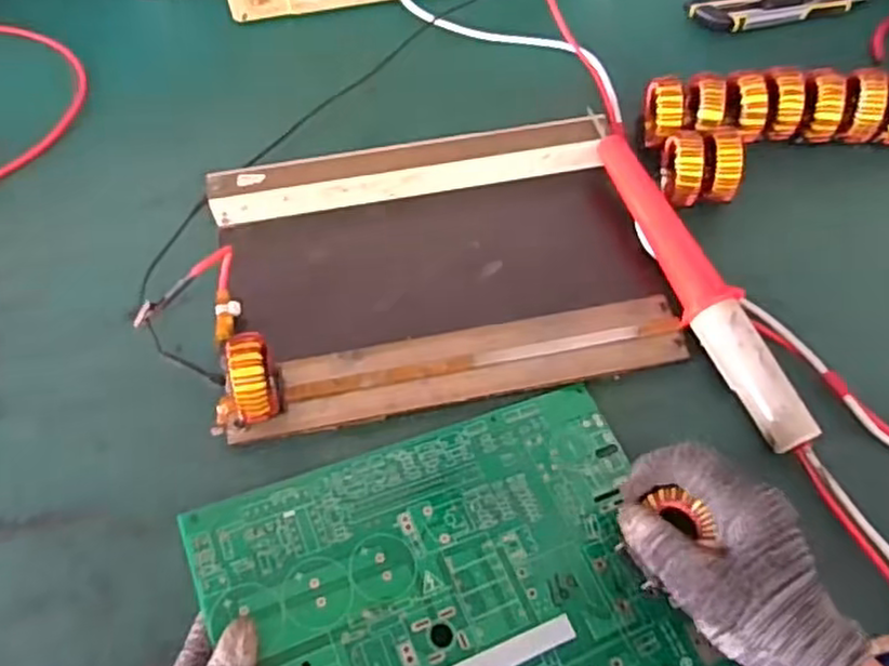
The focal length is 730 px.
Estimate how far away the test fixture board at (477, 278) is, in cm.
50.3
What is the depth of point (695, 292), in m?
0.47
